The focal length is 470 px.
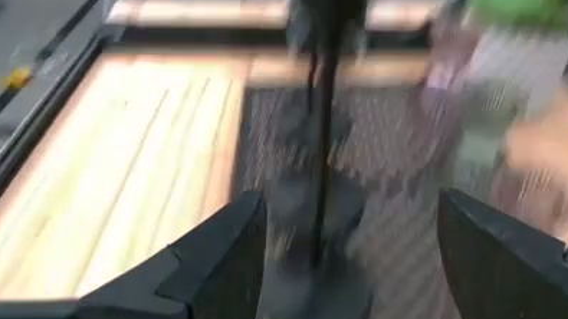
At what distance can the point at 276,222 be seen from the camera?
12.48 inches

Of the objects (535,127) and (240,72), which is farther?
(240,72)

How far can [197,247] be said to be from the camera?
77 millimetres

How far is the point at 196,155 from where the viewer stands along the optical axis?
577 millimetres

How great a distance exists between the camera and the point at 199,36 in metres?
0.777

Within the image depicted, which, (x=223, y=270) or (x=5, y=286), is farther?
(x=5, y=286)

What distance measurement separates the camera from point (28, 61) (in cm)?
242.0

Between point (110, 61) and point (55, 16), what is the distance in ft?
7.931

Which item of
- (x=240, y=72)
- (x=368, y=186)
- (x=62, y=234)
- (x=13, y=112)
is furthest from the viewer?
(x=13, y=112)

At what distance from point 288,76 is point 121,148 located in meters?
0.261

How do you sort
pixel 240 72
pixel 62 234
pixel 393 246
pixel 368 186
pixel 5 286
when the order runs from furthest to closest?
1. pixel 240 72
2. pixel 62 234
3. pixel 5 286
4. pixel 368 186
5. pixel 393 246

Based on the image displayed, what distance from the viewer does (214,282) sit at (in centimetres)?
7.0

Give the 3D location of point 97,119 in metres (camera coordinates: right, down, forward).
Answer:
(-0.248, -0.053, 0.632)

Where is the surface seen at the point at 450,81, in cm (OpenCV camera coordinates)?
(12.7, -6.0, 34.4)

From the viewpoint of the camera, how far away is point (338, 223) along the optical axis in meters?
0.308

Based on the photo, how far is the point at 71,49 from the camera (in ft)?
8.212

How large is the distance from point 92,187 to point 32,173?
81mm

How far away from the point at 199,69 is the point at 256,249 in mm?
657

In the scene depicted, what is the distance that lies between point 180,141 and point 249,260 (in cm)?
52.3

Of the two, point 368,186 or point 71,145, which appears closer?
point 368,186

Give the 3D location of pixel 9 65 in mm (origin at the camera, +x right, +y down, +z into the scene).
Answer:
(-1375, -476, 2386)

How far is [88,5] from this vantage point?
2884mm

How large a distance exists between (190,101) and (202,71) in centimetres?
7.9
